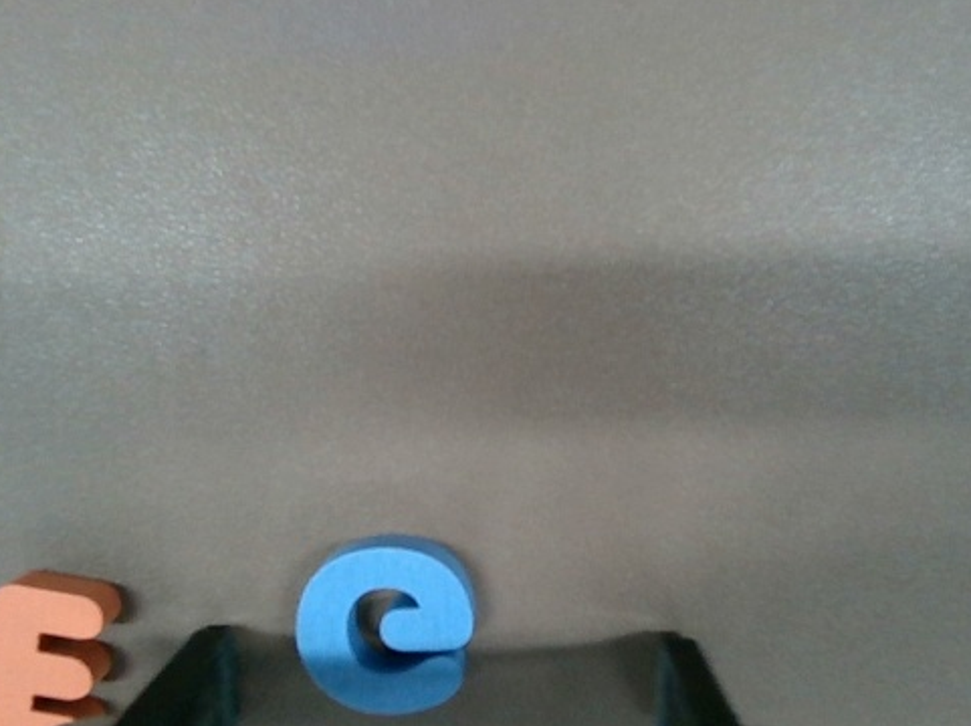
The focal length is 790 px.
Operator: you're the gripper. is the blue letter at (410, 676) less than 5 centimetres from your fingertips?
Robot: yes
